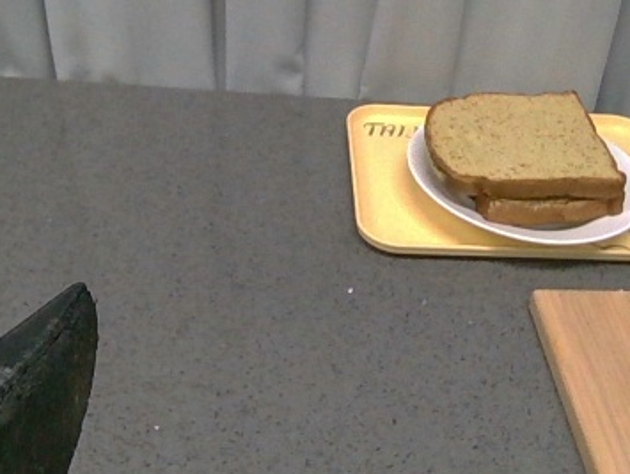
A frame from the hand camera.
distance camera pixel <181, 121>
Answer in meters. 0.699
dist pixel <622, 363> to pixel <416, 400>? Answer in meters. 0.136
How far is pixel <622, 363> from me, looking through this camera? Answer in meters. 0.451
